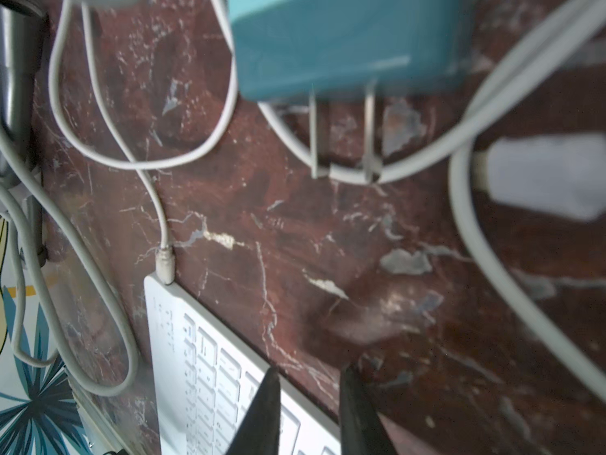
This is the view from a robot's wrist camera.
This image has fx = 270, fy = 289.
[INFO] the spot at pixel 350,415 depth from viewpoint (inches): 2.9
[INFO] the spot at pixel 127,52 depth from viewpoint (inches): 4.8
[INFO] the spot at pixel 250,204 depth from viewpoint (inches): 4.0
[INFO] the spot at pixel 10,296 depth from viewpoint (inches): 16.6
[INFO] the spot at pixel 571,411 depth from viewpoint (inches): 2.3
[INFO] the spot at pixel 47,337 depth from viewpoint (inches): 18.1
